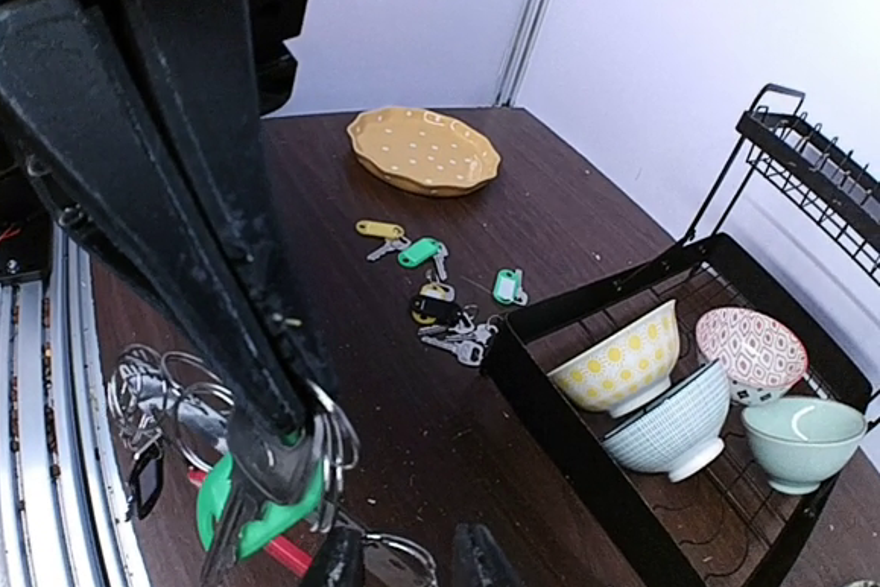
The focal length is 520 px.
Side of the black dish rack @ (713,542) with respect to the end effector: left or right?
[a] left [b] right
b
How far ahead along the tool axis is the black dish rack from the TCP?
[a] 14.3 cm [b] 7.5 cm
a
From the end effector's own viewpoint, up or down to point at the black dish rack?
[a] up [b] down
b
